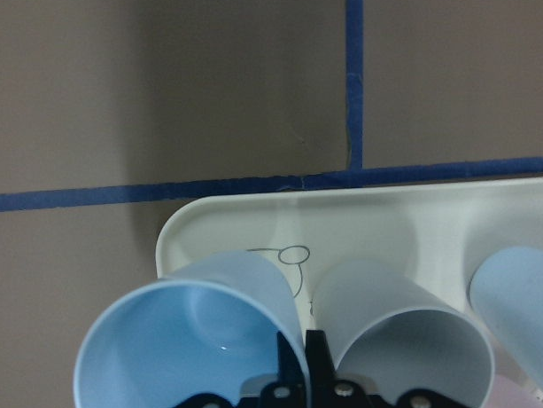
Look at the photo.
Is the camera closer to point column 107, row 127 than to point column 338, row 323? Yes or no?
no
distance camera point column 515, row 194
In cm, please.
25.1
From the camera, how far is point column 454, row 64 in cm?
23.3
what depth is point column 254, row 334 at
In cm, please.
21.1
